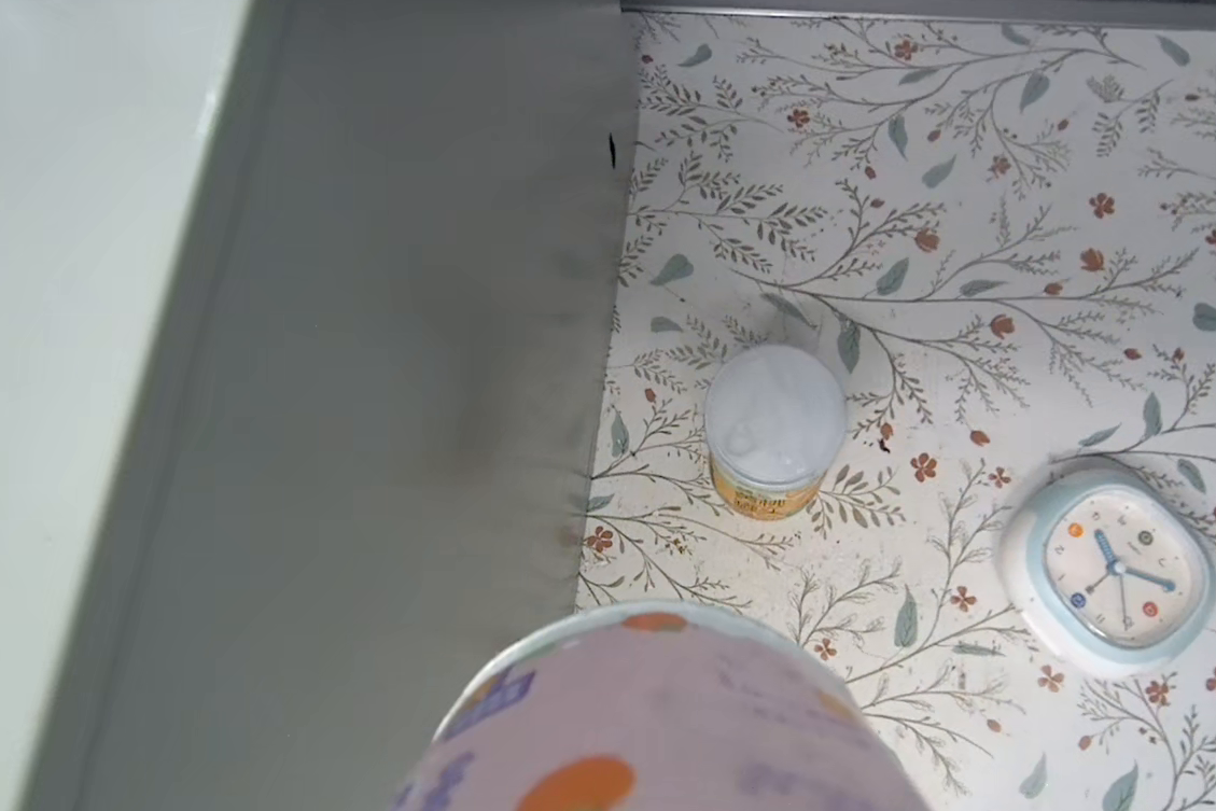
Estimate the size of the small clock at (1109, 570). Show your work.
Real span ≈ 10.0 cm
Edges: (1041, 639), (1170, 510)
Span in the image = sqrt((1170 - 1041)^2 + (639 - 510)^2) = 182 px
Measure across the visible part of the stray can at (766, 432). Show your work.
Real span ≈ 7.3 cm
Edges: (704, 432), (843, 432)
Span in the image = 843 - 704 = 139 px
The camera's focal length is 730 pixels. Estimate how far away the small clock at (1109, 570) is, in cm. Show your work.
Depth = focal length * real span / span in the image = 730 * 10.0 / 182 = 40.1 cm
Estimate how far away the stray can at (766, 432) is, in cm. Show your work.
Depth = focal length * real span / span in the image = 730 * 7.3 / 139 = 38.3 cm
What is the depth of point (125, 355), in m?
0.12
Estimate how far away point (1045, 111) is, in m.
0.51
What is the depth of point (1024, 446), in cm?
45.4
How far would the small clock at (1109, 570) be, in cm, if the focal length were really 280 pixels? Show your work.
Depth = focal length * real span / span in the image = 280 * 10.0 / 182 = 15.4 cm
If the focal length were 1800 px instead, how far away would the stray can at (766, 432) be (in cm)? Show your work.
Depth = focal length * real span / span in the image = 1800 * 7.3 / 139 = 94.5 cm
